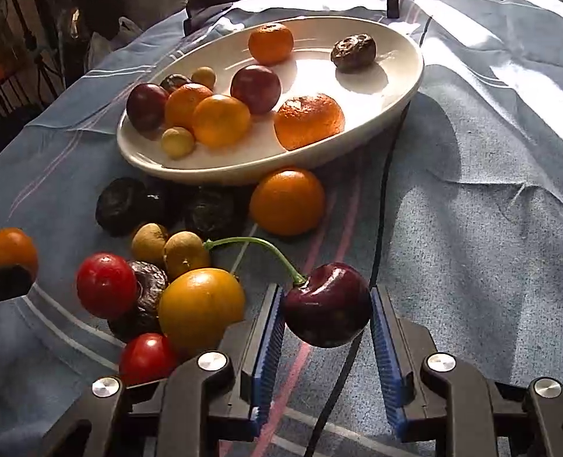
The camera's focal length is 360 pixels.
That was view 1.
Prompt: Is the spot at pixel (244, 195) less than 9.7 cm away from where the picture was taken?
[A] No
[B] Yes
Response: A

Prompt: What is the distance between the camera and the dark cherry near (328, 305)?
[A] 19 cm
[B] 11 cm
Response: B

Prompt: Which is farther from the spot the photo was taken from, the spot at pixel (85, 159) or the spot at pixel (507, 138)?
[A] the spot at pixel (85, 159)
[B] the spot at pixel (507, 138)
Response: A

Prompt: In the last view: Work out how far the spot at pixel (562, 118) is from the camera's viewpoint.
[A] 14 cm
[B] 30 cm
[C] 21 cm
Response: C

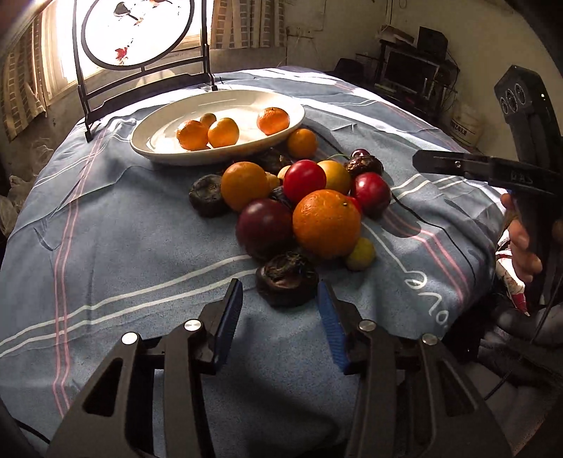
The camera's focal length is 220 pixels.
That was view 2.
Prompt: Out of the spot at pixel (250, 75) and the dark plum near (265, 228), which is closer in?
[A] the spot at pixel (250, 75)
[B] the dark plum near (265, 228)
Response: B

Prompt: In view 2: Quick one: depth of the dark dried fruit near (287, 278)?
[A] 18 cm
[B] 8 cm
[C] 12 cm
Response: C

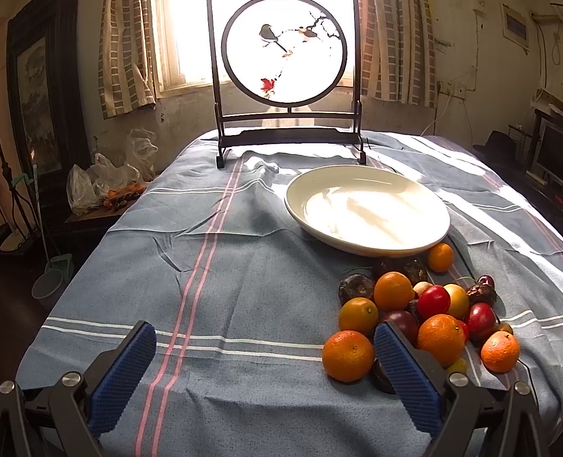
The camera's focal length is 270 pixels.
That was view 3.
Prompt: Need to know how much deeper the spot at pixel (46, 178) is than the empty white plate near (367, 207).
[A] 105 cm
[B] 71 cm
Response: B

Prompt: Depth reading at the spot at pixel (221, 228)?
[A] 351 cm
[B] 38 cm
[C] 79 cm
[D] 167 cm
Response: B

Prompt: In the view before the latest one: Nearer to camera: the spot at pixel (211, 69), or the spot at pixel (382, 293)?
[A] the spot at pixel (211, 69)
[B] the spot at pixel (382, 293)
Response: B

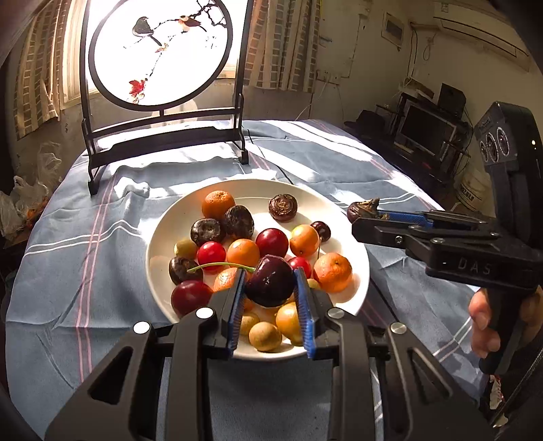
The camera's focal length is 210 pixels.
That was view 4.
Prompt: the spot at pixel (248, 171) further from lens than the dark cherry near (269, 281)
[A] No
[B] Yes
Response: B

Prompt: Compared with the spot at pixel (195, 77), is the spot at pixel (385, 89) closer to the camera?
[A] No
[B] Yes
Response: A

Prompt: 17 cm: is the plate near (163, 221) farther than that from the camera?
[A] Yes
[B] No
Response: A

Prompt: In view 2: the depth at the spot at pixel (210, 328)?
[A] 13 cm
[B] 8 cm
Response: B

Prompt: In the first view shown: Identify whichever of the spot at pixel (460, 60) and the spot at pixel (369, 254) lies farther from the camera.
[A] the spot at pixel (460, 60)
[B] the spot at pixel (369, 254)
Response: A

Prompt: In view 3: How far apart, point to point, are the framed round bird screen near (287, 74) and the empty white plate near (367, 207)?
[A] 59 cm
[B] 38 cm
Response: B

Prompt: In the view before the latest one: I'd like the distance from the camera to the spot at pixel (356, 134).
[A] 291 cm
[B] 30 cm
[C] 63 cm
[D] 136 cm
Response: C

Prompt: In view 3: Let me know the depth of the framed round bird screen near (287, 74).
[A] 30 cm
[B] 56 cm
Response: B

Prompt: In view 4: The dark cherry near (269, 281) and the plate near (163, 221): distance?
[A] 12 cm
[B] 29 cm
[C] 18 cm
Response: C

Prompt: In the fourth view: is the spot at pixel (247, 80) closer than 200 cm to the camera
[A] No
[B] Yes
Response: B

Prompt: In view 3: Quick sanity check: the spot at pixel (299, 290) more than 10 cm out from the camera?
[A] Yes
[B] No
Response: A

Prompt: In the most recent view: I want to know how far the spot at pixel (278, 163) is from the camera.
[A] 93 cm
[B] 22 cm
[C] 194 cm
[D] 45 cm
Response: D

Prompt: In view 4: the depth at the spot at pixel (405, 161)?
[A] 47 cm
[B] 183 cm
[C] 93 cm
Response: C

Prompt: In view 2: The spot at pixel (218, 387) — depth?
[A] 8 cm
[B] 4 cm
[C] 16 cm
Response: A

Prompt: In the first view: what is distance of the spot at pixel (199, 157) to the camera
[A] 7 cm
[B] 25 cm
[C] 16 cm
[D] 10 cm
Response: B

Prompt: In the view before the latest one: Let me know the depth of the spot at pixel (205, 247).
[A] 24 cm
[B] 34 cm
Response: B

